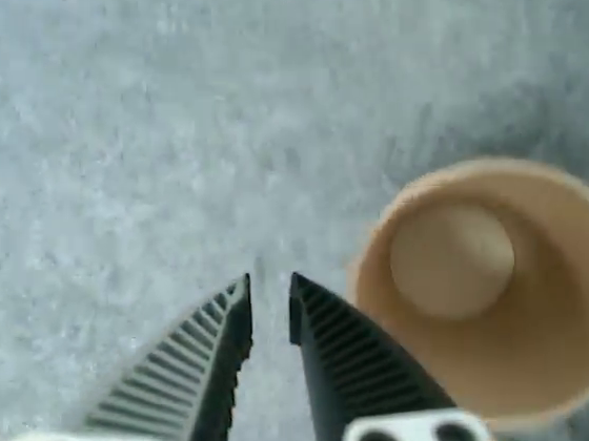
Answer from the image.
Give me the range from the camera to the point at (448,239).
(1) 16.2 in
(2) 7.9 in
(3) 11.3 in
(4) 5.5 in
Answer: (2)
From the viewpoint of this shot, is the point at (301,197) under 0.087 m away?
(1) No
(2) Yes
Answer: (1)
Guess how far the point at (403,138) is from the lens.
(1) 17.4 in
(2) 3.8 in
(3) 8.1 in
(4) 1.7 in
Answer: (3)
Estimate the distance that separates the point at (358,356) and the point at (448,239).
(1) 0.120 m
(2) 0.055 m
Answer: (1)
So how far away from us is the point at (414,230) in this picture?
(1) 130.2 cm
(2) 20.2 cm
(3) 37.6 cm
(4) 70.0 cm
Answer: (2)
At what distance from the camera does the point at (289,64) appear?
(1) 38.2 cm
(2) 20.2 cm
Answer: (2)
